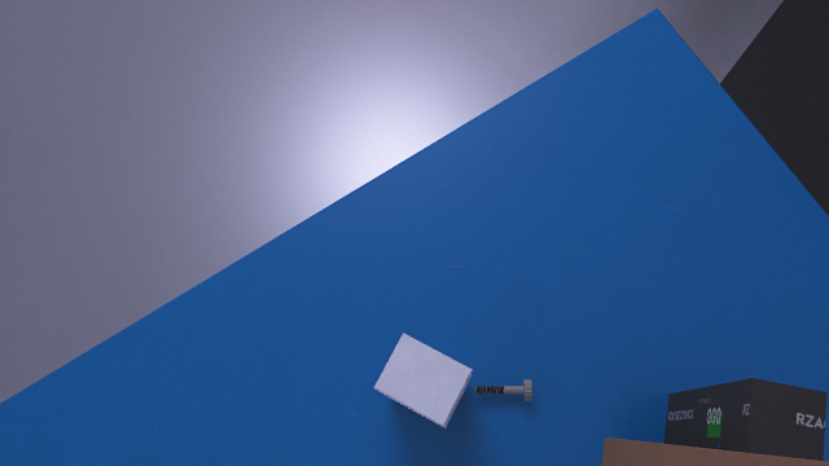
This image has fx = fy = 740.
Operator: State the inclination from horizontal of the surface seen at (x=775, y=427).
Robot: ~0°.
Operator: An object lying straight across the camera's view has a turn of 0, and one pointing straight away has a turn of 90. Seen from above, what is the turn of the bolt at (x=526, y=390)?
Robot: ~1°.
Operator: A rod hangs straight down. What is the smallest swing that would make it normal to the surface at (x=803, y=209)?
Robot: ~0°.
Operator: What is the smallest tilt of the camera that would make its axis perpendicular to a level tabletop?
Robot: ~15°.
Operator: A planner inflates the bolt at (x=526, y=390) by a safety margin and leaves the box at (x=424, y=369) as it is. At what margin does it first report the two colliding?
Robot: ~0.5 centimeters.
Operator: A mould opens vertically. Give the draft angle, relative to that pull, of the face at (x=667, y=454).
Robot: ~11°.
